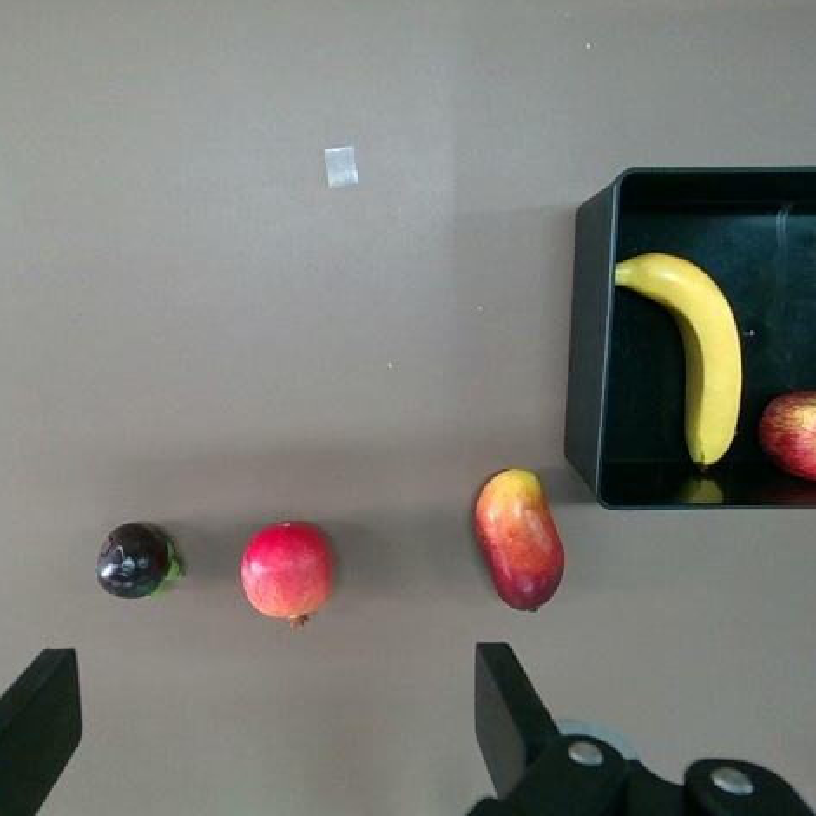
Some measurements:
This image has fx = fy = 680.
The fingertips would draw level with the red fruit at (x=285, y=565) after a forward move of 37cm.
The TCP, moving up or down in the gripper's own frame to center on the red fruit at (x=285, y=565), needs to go 10cm down.
